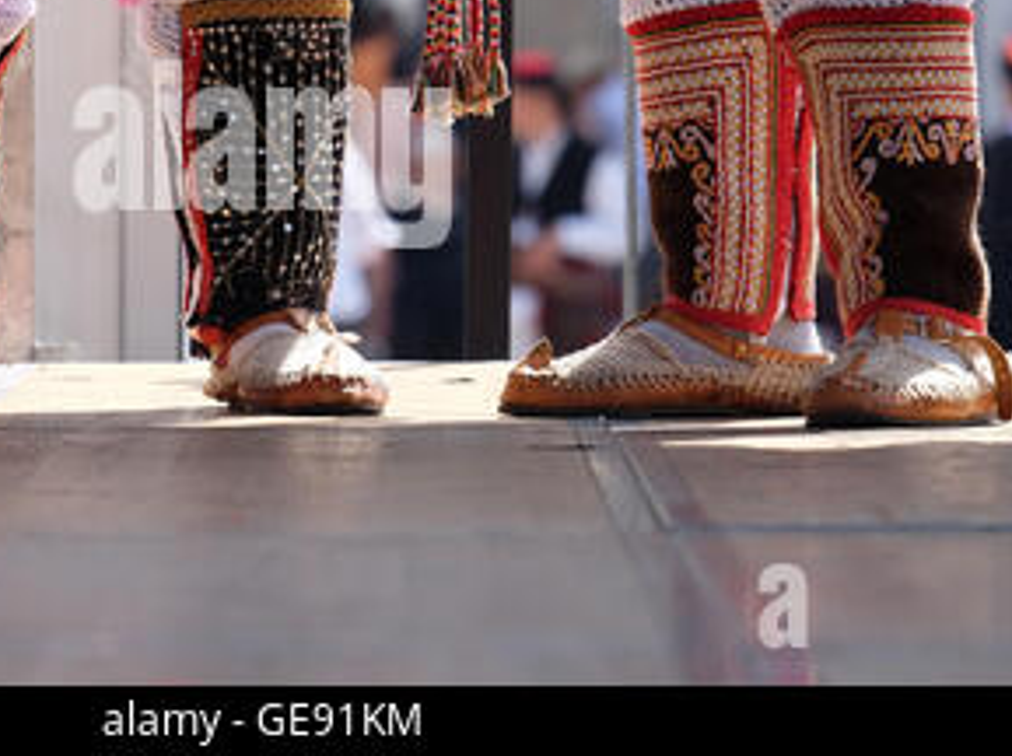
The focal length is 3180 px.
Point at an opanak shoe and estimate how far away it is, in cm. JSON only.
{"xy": [663, 372], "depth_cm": 269.0}
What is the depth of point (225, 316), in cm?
276.6
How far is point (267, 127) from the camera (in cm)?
275.8
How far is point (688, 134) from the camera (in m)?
2.707
